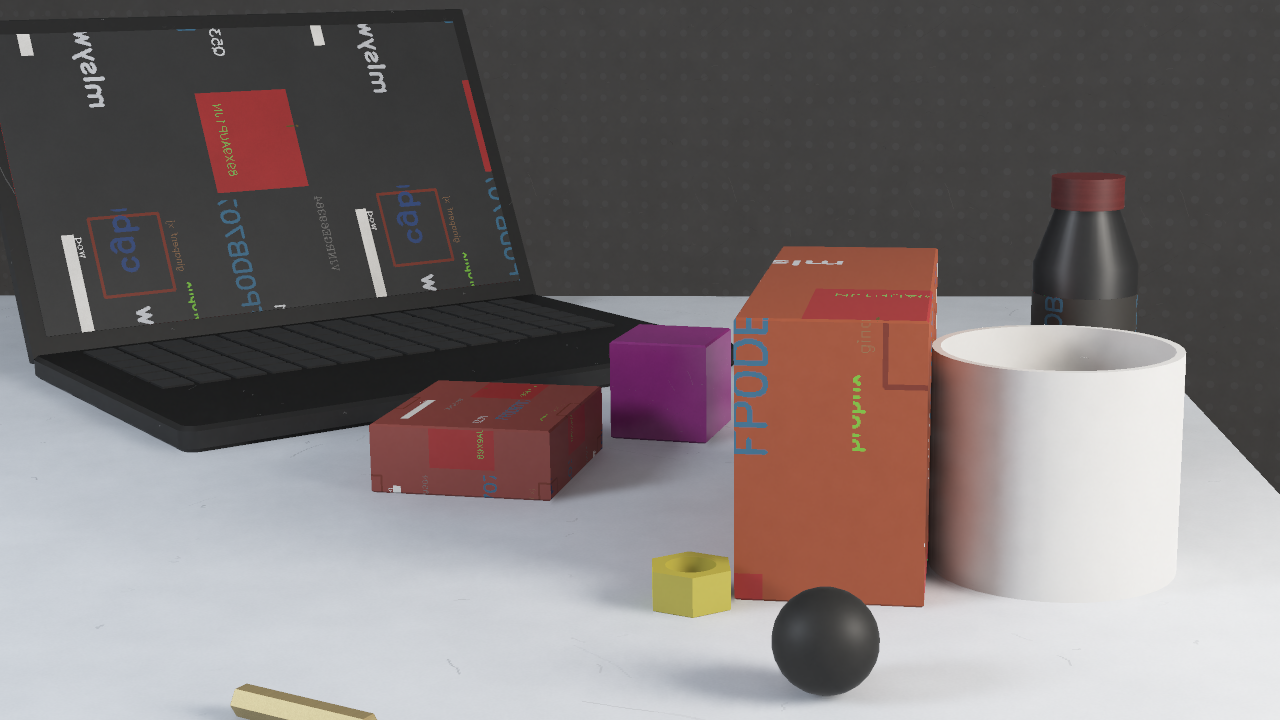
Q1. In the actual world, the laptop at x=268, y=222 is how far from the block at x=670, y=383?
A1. The distance is about 34.7 centimetres.

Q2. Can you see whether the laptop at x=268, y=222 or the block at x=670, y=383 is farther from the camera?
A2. The more distant is the laptop.

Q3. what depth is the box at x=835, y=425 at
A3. Looks like 62.4 centimetres.

